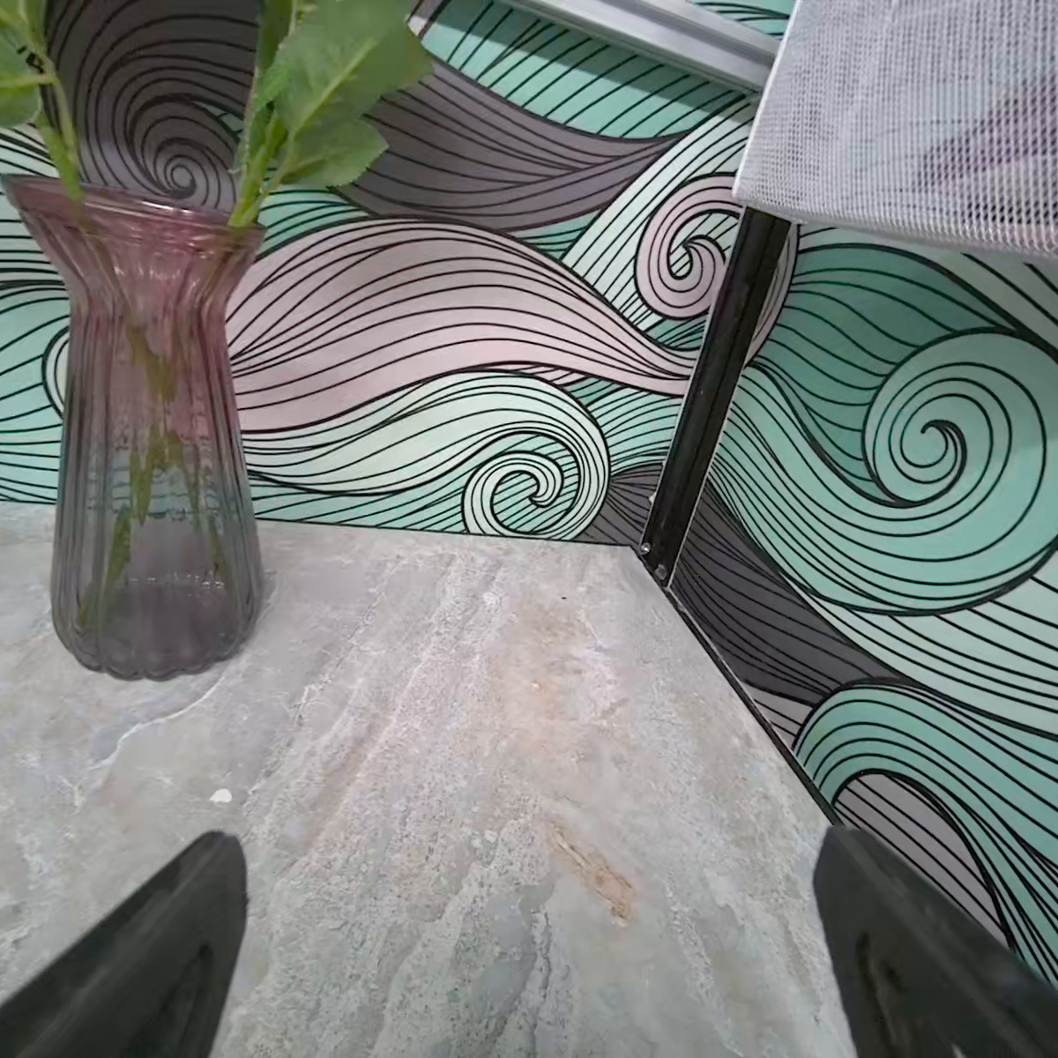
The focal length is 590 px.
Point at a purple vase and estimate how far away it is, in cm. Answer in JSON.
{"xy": [152, 560], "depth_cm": 29.7}
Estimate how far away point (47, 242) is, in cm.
23.9
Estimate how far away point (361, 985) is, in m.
0.219
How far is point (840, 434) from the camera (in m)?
0.411
